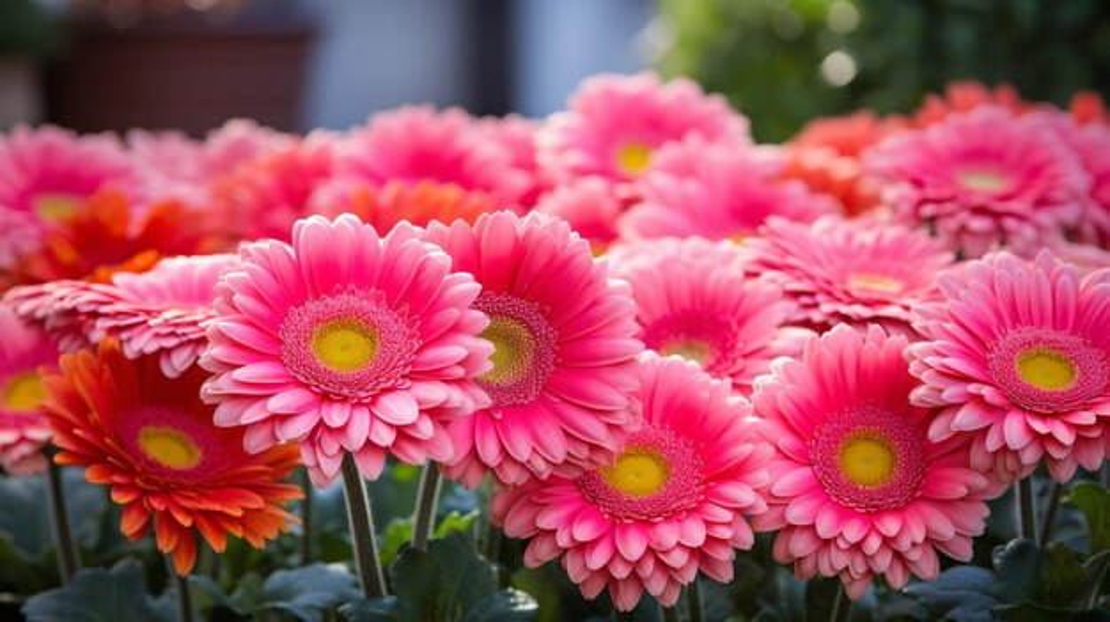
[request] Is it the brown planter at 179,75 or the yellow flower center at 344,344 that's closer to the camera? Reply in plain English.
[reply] Of the brown planter at 179,75 and the yellow flower center at 344,344, the one in front from the camera's view is the yellow flower center.
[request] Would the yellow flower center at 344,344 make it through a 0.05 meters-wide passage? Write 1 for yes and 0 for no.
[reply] 1
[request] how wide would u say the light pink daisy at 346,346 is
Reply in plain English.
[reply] Width-wise, the light pink daisy at 346,346 comes in at 0.095 meters.
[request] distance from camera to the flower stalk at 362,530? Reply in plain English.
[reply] The depth of the flower stalk at 362,530 is 0.753 meters.
